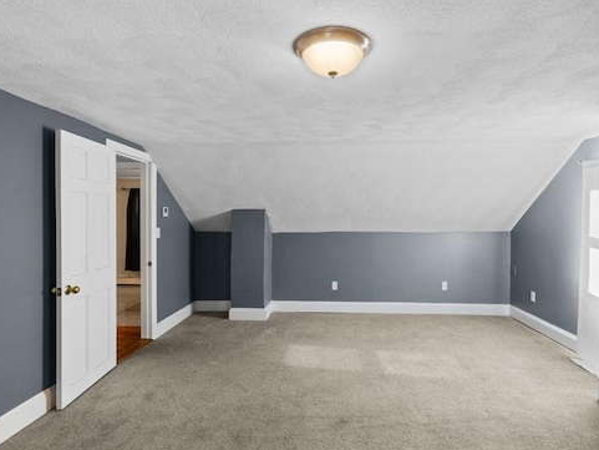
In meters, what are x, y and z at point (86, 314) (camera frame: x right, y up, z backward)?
(-1.65, -0.70, -3.21)

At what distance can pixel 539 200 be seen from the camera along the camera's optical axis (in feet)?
15.4

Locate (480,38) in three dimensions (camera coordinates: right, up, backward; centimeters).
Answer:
(80, 83, -175)

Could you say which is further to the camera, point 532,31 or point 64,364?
point 64,364

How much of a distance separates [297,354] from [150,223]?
2146mm

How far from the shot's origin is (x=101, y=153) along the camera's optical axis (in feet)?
11.2

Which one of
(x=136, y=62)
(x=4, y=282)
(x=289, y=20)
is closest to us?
(x=289, y=20)

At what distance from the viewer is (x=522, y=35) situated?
171 centimetres

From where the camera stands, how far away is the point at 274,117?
3203mm

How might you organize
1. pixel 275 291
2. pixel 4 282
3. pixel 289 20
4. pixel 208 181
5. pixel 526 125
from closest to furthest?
pixel 289 20, pixel 4 282, pixel 526 125, pixel 208 181, pixel 275 291

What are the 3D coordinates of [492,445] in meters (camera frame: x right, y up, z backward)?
(1.16, -1.32, -2.30)

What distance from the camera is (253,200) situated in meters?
5.20

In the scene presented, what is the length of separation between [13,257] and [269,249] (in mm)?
3348

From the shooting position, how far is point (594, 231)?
3592 millimetres

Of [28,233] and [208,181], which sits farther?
[208,181]

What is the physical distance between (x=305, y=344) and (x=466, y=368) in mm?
1632

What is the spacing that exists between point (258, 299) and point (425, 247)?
242 cm

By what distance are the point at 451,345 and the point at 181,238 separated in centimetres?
358

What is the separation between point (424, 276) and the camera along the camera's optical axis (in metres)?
5.55

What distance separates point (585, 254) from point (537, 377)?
131 cm

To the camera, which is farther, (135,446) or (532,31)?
(135,446)

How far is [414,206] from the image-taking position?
5.08m

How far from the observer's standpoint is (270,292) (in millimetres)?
5785
